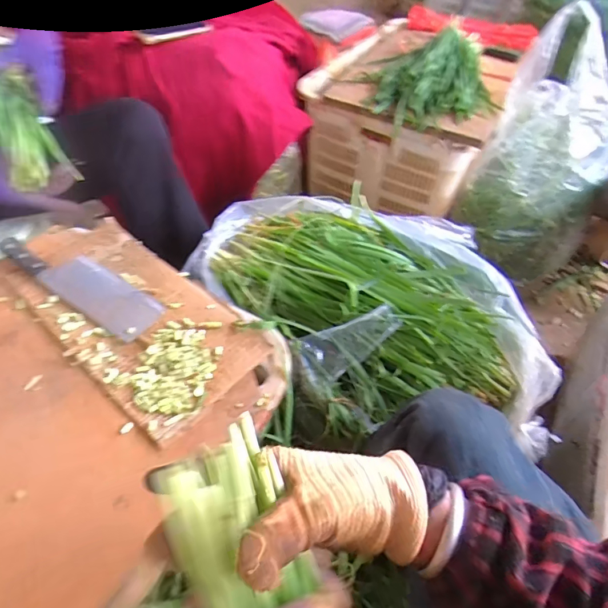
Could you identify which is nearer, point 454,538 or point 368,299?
point 454,538

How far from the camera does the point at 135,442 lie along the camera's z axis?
0.477 m

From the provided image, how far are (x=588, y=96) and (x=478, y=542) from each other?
93.5 cm

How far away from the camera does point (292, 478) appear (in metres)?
0.261

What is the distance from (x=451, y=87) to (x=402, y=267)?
0.473 metres

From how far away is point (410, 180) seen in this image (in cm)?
104.7

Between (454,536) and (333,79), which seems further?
(333,79)

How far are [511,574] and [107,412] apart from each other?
0.418 metres

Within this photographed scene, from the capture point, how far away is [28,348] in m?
0.546

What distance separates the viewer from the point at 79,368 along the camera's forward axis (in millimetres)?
532

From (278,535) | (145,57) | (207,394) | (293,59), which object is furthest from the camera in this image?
(293,59)

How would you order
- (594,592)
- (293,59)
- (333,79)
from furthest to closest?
(293,59) → (333,79) → (594,592)

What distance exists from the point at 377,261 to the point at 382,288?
0.071 m

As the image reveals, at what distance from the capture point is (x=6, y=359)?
21.04 inches

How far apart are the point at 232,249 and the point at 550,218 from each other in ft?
2.290

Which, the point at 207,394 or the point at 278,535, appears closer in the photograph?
the point at 278,535

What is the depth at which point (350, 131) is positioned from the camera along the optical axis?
3.388 feet

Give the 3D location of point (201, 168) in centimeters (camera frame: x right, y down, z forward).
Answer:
(-22.6, -29.9, 98.2)

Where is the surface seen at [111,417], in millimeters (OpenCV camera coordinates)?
(-213, 126, 494)

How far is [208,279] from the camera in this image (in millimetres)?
712

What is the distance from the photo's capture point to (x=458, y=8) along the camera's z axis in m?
2.063

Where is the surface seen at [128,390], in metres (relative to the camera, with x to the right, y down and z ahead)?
(-0.201, 0.099, 0.511)

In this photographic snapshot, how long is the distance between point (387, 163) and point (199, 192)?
44.2cm
